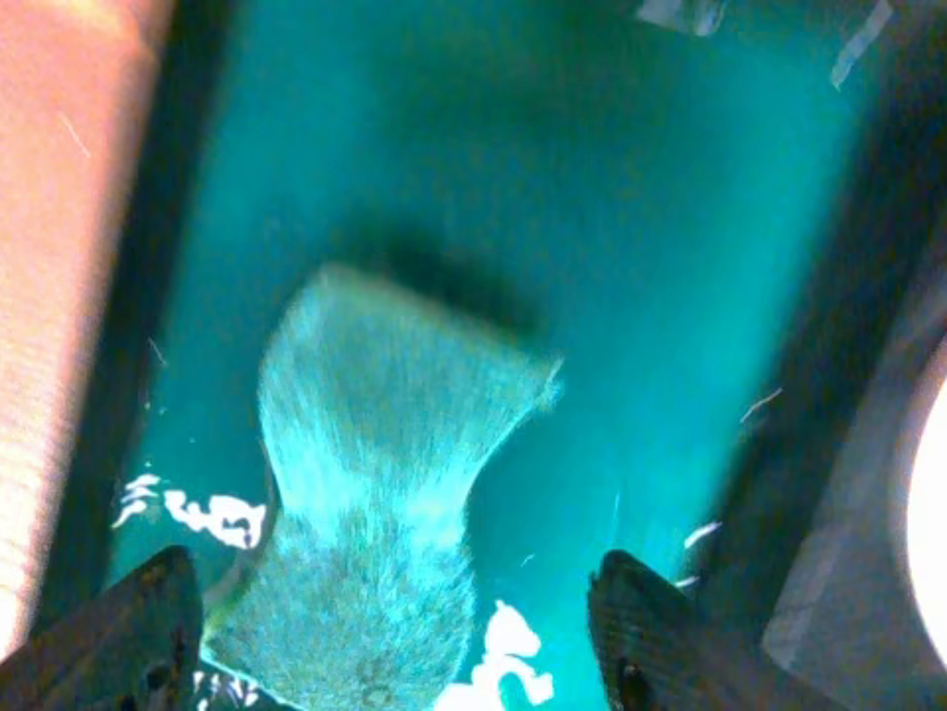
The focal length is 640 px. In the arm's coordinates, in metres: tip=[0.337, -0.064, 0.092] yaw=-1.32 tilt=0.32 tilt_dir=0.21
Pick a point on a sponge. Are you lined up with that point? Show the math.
Sponge: at (381, 427)
Spot straight below the gripper: (387, 449)
Offset right in the picture: about -0.002 m
Offset up in the picture: about 0.006 m
Picture right, in the arm's axes = (cos(yaw), sin(yaw)) = (cos(-1.32), sin(-1.32)) = (0.248, -0.969)
Picture up, in the arm's axes = (-sin(yaw), cos(yaw)) = (0.969, 0.248)
Move = offset right * picture right + offset up * picture up = -0.002 * (0.248, -0.969) + 0.006 * (0.969, 0.248) = (0.005, 0.003) m
Target = tip + move = (0.337, -0.064) + (0.005, 0.003) = (0.342, -0.061) m
Length of the move = sqrt(0.005^2 + 0.003^2) = 0.006 m
Lined up (within 0.02 m)? 0.006 < 0.02, so yes
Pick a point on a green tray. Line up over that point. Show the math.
Green tray: at (650, 236)
Spot straight below the gripper: (387, 449)
Offset right in the picture: about 0.073 m
Offset up in the picture: about 0.057 m
Picture right, in the arm's axes = (cos(yaw), sin(yaw)) = (cos(-1.32), sin(-1.32)) = (0.248, -0.969)
Picture up, in the arm's axes = (-sin(yaw), cos(yaw)) = (0.969, 0.248)
Move = offset right * picture right + offset up * picture up = 0.073 * (0.248, -0.969) + 0.057 * (0.969, 0.248) = (0.073, -0.057) m
Target = tip + move = (0.337, -0.064) + (0.073, -0.057) = (0.410, -0.121) m
Length of the move = sqrt(0.073^2 + (-0.057)^2) = 0.093 m
Lined up before the move (within 0.02 m)? 0.093 >= 0.02, so no
